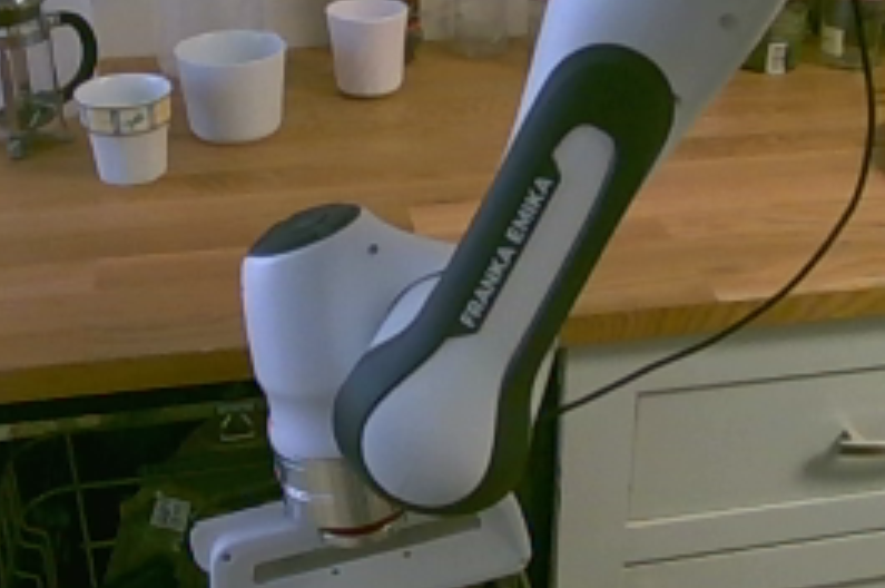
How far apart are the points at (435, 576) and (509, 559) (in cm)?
4.7
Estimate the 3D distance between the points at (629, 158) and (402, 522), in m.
0.312
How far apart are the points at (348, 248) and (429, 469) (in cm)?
14.4
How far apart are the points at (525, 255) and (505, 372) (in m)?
0.059
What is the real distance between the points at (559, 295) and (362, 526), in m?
0.231
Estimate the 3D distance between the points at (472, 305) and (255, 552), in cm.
26.1
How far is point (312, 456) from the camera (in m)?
0.762
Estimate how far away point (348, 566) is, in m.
0.812
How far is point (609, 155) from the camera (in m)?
0.612
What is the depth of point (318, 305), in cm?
73.3
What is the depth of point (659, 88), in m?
0.612
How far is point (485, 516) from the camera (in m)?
0.819
